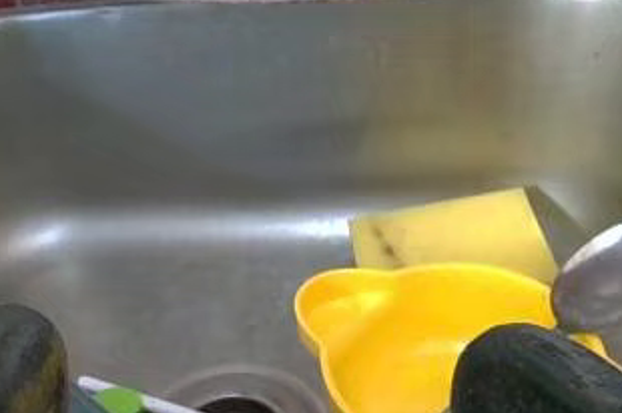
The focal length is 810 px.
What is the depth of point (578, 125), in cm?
38.4
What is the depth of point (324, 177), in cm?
44.7
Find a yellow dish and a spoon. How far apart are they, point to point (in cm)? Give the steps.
Yellow dish: pixel (390, 331), depth: about 35.2 cm
Spoon: pixel (608, 283), depth: about 31.0 cm
Gap across the image: about 7.8 cm
Depth gap = 35.2 - 31.0 = 4.2 cm
Distance = sqrt(gap across the image^2 + depth gap^2) = sqrt(7.8^2 + 4.2^2) = 8.9 cm
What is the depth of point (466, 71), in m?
0.39
